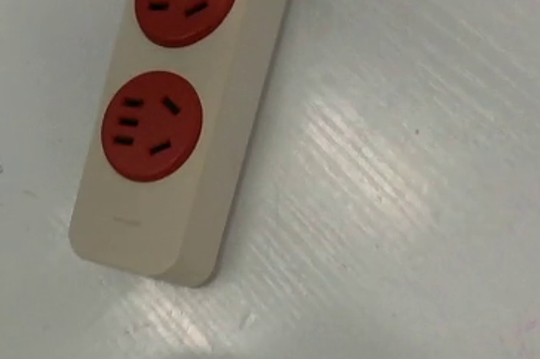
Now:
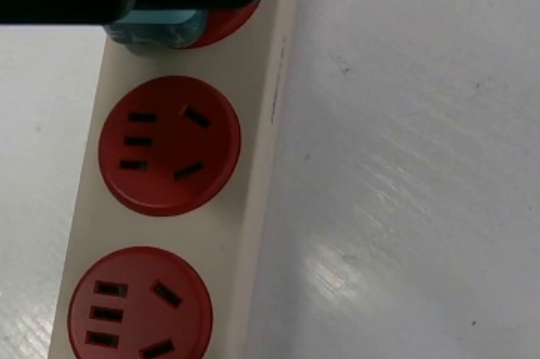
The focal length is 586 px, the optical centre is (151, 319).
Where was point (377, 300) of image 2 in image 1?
[345, 113]
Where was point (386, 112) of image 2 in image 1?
out of view
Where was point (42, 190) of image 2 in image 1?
[95, 22]
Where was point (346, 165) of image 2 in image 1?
[336, 2]
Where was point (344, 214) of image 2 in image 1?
[329, 43]
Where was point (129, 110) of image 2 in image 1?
out of view
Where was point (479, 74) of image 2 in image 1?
out of view
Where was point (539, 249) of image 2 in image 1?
[479, 73]
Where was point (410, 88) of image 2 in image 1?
out of view
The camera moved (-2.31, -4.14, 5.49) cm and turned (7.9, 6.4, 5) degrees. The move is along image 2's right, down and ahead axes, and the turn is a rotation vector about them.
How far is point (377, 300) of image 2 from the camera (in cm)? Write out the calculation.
In image 1: (345, 113)
Lens distortion: small
Without the rotation = (345, 113) rotated by (-7.9, -6.4, -5) degrees = (255, 192)
Disparity in x = 255 - 377 = -122 px
Pixels from centre = 255 - 151 = 104 px
Depth = (focal length * move right - pixels from centre * move ahead) / disparity = (586 * (-2.31) - 104 * 5.49) / (-122) = (-1353.66 - 570.96) / (-122) = -1924.62 / (-122) = 15.8 cm
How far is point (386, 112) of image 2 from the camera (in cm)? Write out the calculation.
In image 1: out of view, so can't triangulate
Depth by eye: about 16.3 cm
